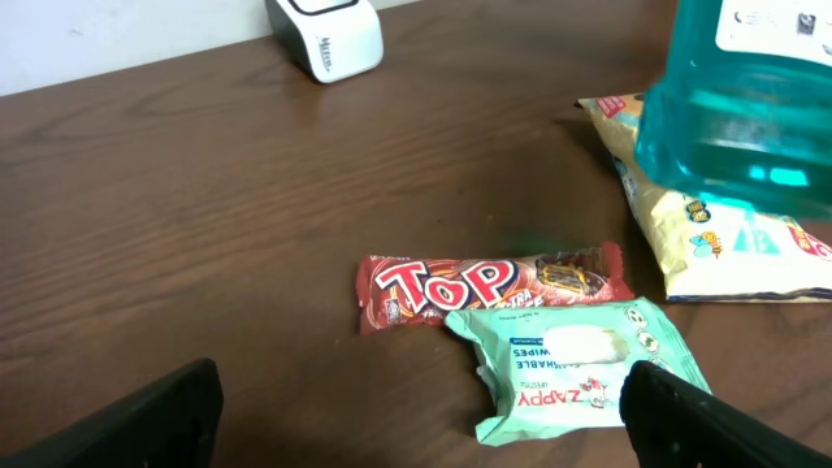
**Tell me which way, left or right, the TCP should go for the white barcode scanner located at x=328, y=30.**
left

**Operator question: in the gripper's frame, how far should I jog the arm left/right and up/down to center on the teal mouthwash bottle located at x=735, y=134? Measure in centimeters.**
9.4 cm to the right, 4.5 cm up

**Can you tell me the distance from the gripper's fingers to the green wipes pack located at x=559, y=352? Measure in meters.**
0.137 m

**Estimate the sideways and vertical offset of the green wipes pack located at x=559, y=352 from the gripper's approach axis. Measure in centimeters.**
7.1 cm to the right, 7.3 cm down

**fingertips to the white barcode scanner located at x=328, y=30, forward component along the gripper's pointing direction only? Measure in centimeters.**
38.7 cm

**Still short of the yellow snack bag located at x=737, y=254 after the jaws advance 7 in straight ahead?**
nope

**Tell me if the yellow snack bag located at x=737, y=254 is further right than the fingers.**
yep

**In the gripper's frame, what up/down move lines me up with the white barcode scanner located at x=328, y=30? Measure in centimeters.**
7.1 cm up

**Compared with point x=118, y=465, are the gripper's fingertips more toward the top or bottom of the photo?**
top

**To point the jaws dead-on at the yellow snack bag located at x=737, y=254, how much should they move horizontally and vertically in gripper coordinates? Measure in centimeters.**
18.6 cm to the right, 4.5 cm down

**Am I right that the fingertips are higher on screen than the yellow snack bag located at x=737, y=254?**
nope

